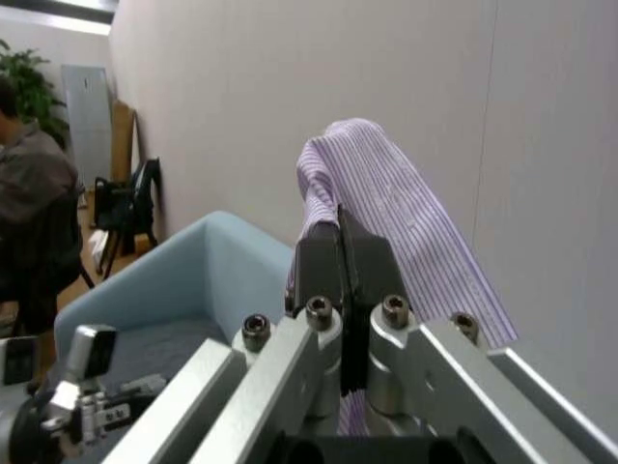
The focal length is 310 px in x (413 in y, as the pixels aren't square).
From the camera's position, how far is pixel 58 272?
57.83 inches

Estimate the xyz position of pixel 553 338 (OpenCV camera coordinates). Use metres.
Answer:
(0.384, 0.121, 0.479)

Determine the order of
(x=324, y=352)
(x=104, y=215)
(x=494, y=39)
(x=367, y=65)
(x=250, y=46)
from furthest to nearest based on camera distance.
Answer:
1. (x=104, y=215)
2. (x=250, y=46)
3. (x=367, y=65)
4. (x=494, y=39)
5. (x=324, y=352)

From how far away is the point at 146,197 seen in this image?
2.618m

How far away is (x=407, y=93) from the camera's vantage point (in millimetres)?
658

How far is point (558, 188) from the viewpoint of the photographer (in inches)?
18.03

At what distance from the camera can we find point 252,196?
132.2 centimetres

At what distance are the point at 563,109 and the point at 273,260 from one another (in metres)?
0.768

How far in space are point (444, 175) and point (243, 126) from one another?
3.063 feet

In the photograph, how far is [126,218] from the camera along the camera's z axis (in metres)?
2.564

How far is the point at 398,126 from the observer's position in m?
0.684

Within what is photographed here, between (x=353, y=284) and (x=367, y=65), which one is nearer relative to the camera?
(x=353, y=284)

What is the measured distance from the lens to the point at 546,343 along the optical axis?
0.488m

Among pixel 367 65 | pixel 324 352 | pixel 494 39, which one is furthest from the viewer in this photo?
pixel 367 65

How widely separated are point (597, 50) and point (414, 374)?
0.529 meters

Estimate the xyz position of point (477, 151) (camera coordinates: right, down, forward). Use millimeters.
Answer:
(303, -110, 550)

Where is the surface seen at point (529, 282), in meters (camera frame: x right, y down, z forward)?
(0.361, 0.059, 0.500)

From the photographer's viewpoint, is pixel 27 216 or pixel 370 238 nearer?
pixel 370 238

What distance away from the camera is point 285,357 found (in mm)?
74

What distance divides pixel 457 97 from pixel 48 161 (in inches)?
60.34

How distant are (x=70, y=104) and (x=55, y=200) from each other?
2384 millimetres

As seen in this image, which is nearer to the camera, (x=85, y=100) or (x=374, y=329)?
(x=374, y=329)

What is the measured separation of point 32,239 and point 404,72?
154.1 cm
